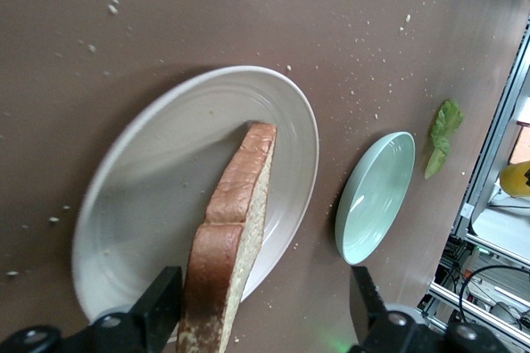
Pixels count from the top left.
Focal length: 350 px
> Does moving the blue plate located at (377, 184) to where the slice is mean moving it farther from the camera or closer to the camera? Answer in JSON.
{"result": "closer"}
> Toward which side edge of the image should the blue plate located at (377, 184) be moved to line up with the gripper? Answer in JSON.
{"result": "left"}
> Which lateral side of the fingertips, as seen in the photo, is the slice on? Answer in JSON.
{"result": "left"}
